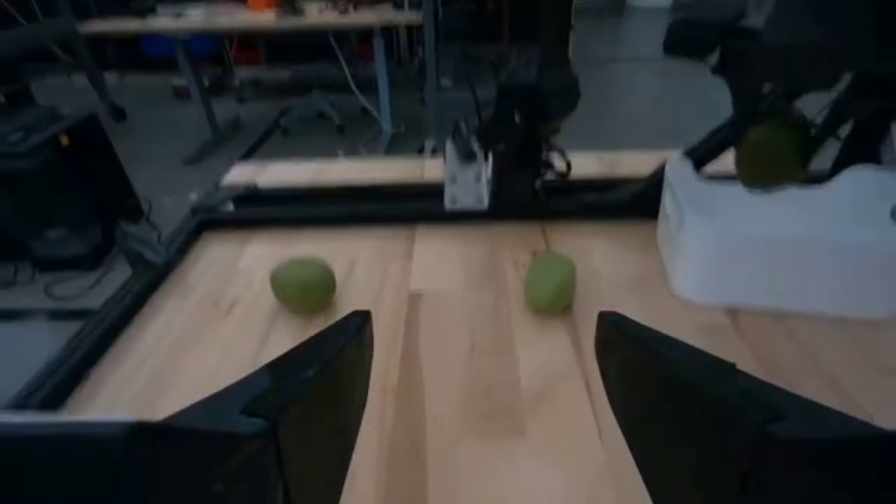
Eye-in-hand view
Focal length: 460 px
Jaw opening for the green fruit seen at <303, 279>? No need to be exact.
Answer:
5 cm
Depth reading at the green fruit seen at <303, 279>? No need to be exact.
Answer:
39 cm
